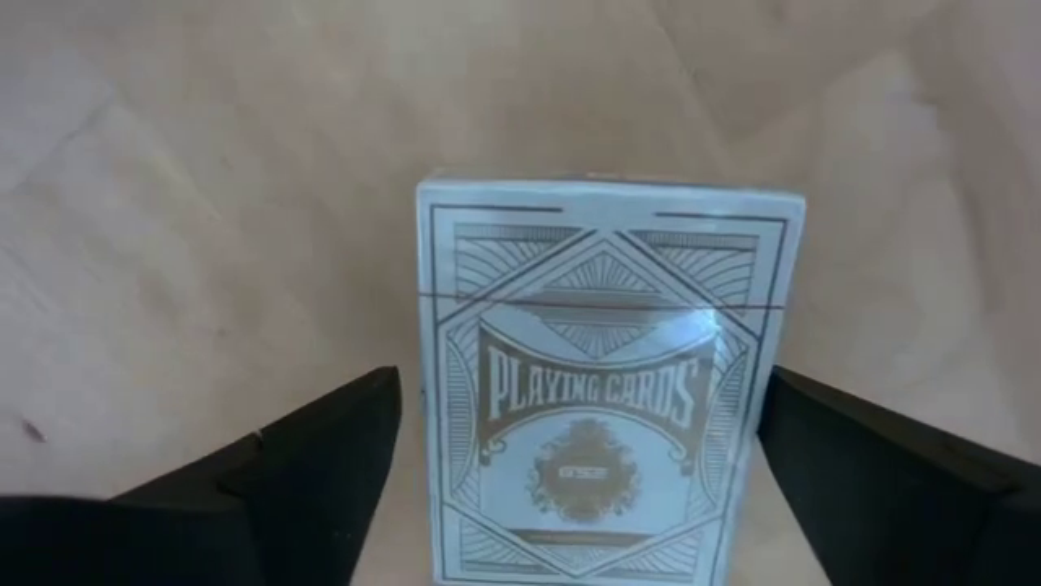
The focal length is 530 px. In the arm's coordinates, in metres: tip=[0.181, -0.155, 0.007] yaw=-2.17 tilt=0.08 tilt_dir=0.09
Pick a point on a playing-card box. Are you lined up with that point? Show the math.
Playing-card box: at (605, 383)
Where the gripper would land: (574, 386)
Offset right in the image ≈ 0.004 m
Offset up in the image ≈ 0.010 m
Image right, in the arm's axes = (cos(yaw), sin(yaw)) = (cos(-2.17), sin(-2.17)) = (-0.564, -0.826)
Image up, in the arm's axes = (-sin(yaw), cos(yaw)) = (0.826, -0.564)
Move = offset right * image right + offset up * image up = 0.004 * (-0.564, -0.826) + 0.010 * (0.826, -0.564) = (0.006, -0.009) m
Target = tip + move = (0.181, -0.155) + (0.006, -0.009) = (0.187, -0.164) m
Distance to move = sqrt(0.006^2 + (-0.009)^2) = 0.011 m
Lined up (within 0.02 m)? 0.011 < 0.02, so yes
